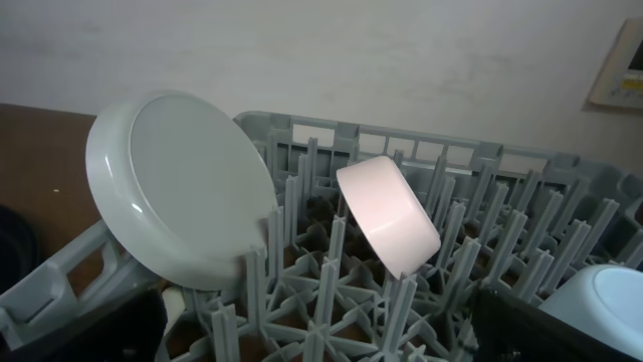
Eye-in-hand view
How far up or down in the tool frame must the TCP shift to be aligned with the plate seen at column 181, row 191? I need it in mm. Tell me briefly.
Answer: Shift 35 mm down.
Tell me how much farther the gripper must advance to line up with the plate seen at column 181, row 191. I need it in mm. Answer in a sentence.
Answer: The approach-axis offset between the TCP and the plate is 141 mm.
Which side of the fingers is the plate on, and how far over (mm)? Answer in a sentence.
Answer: With respect to the gripper tips, the lateral displacement of the plate is 101 mm left.
